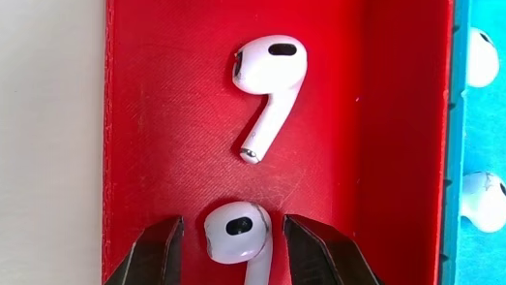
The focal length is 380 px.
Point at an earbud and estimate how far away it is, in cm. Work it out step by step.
Location: (271, 63)
Opposite edges: (270, 36), (270, 144)
Span in pixels = 144 - 36 = 108 px
Actual span ≈ 2.9 cm
Depth = focal length * actual span / span in pixels = 380 * 2.9 / 108 = 10.2 cm
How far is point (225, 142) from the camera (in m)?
0.11
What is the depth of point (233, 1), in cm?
11.0
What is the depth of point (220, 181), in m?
0.11
